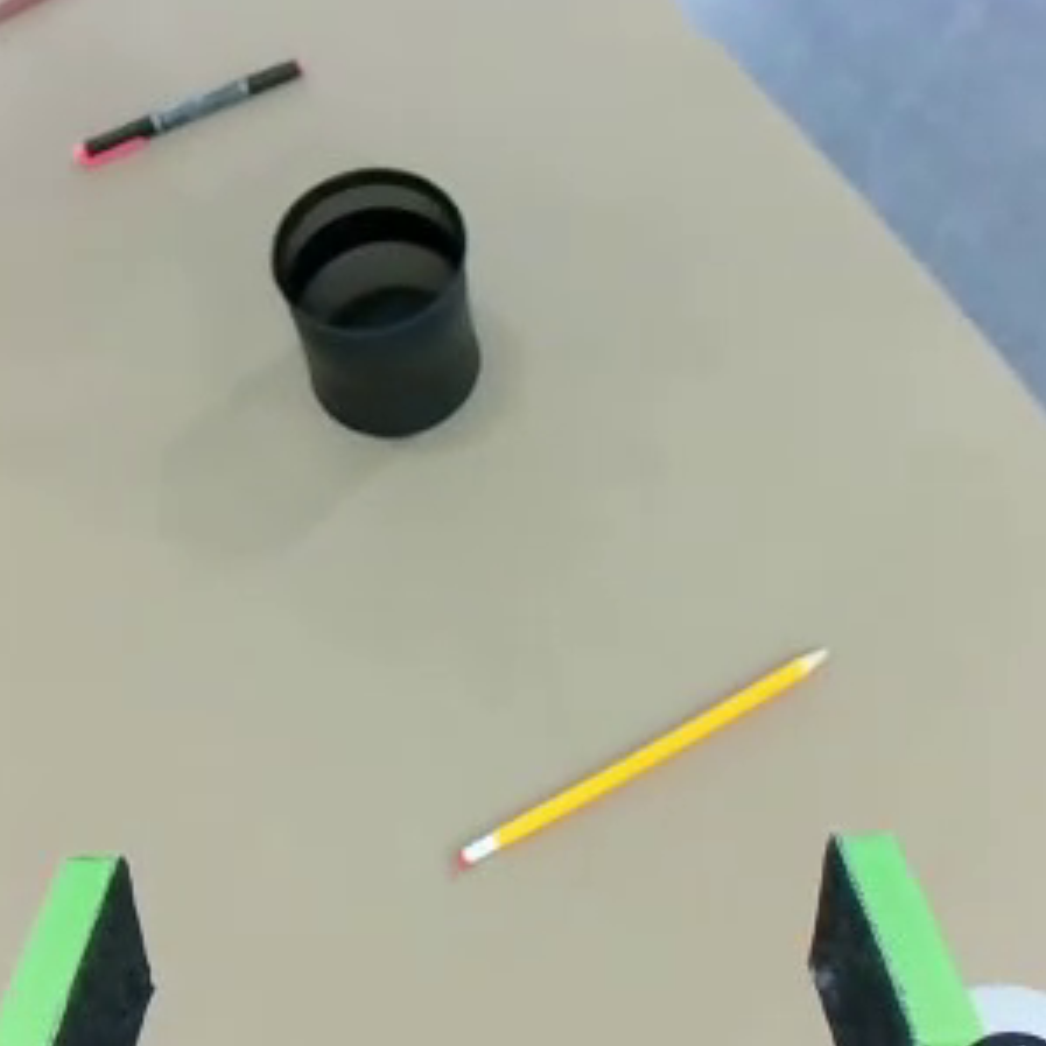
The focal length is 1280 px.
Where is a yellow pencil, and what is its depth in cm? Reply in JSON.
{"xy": [795, 669], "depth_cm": 53.2}
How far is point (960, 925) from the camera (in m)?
0.491
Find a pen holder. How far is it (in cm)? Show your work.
Pixel: (369, 257)
Opposite edges: (360, 174), (390, 434)
Size in the image = sqrt((390 - 360)^2 + (434 - 174)^2) = 262 px
Actual size: about 11.9 cm
Distance from the camera = focal length * actual size / size in the image = 1280 * 11.9 / 262 = 58.1 cm
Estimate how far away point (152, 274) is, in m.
0.637
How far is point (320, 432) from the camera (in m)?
0.597
